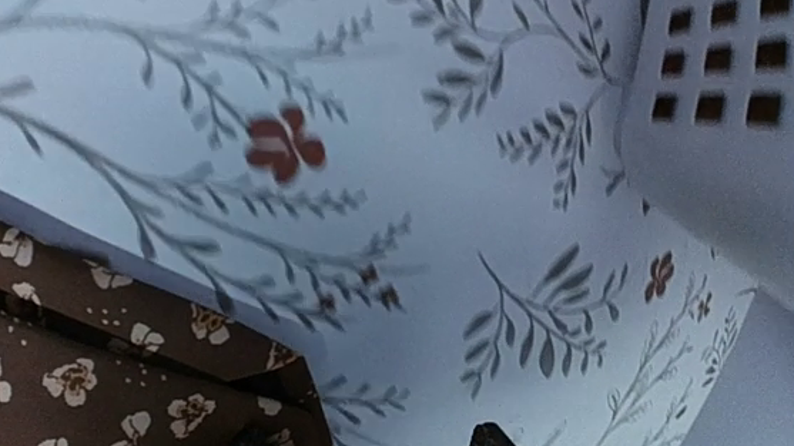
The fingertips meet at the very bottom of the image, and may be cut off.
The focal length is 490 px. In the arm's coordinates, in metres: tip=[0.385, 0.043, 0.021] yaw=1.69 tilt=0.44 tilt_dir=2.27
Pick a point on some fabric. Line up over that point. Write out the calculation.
Fabric: pixel (53, 406)
Spot straight below the gripper: (349, 415)
Gap right in the picture ≈ -0.060 m
Gap up in the picture ≈ 0.020 m
Picture right, in the arm's axes = (cos(yaw), sin(yaw)) = (cos(1.69), sin(1.69)) = (-0.119, 0.993)
Picture up, in the arm's axes = (-sin(yaw), cos(yaw)) = (-0.993, -0.119)
Move = gap right × picture right + gap up × picture up = -0.060 × (-0.119, 0.993) + 0.020 × (-0.993, -0.119) = (-0.013, -0.062) m
Goal = tip + move = (0.385, 0.043) + (-0.013, -0.062) = (0.372, -0.019) m
Distance to move = √((-0.013)² + (-0.062)²) = 0.063 m
Lined up to begin with (within 0.02 m)? 0.063 ≥ 0.02, so no
